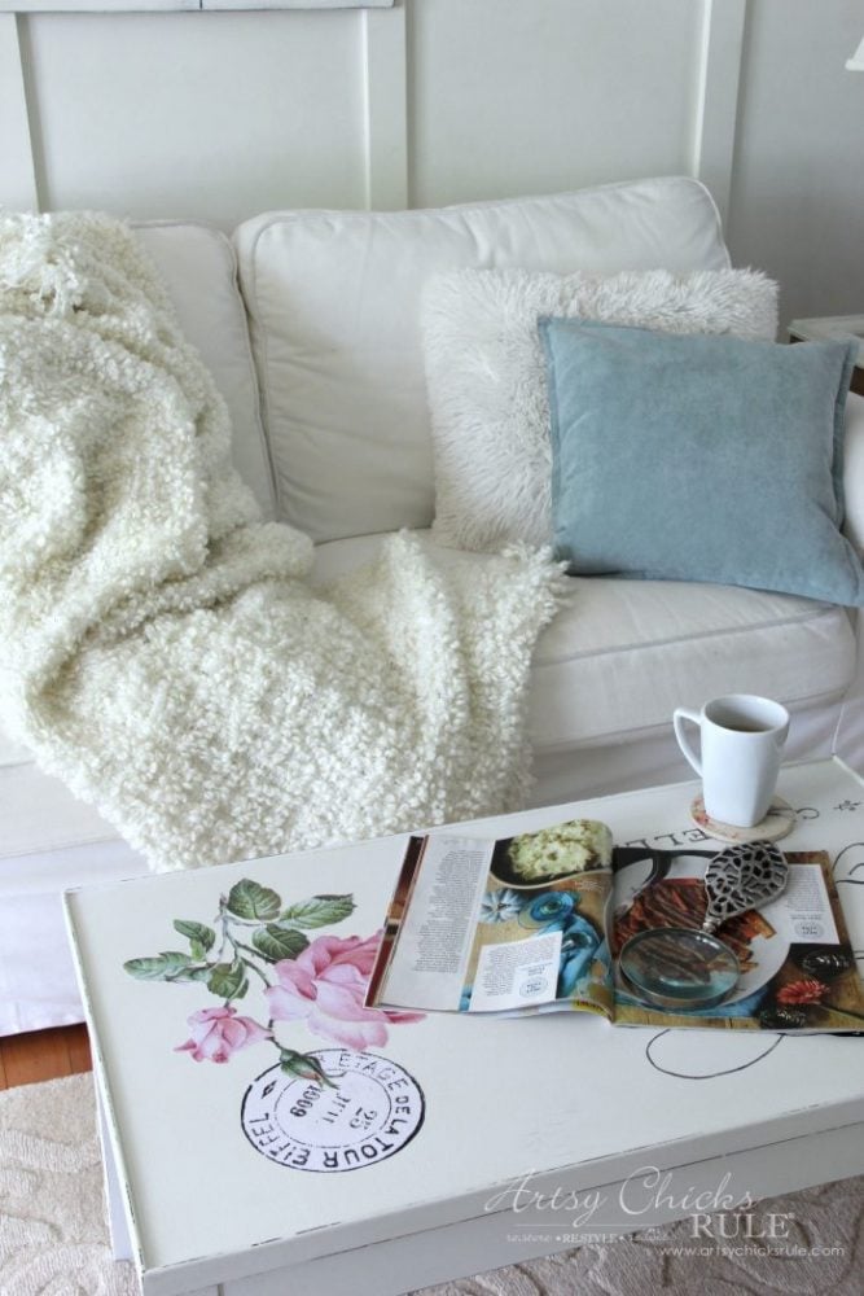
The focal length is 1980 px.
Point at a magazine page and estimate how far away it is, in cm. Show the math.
Position in the image: (499, 923)
Edge pixels: (377, 959), (610, 894)
Size in the image = √((610 − 377)² + (959 − 894)²) = 242 px
True size ≈ 21.3 cm
Distance = focal length × true size / size in the image = 1980 × 21.3 / 242 = 174.3 cm
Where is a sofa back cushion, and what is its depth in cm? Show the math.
Position in the image: (375, 325)
Edge pixels: (266, 419), (682, 178)
Size in the image = √((682 − 266)² + (419 − 178)²) = 481 px
True size ≈ 63.2 cm
Distance = focal length × true size / size in the image = 1980 × 63.2 / 481 = 260.2 cm
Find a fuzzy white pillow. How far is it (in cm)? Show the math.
Position in the image: (514, 376)
Edge pixels: (437, 456), (750, 270)
Size in the image = √((750 − 437)² + (456 − 270)²) = 364 px
True size ≈ 46.5 cm
Distance = focal length × true size / size in the image = 1980 × 46.5 / 364 = 252.9 cm
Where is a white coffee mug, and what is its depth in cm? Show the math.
Position in the image: (736, 754)
Edge pixels: (733, 694), (740, 826)
Size in the image = √((740 − 733)² + (826 − 694)²) = 132 px
True size ≈ 12.4 cm
Distance = focal length × true size / size in the image = 1980 × 12.4 / 132 = 186.0 cm
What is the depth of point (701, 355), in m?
2.42
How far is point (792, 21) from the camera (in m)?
3.04
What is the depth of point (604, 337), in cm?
243.2
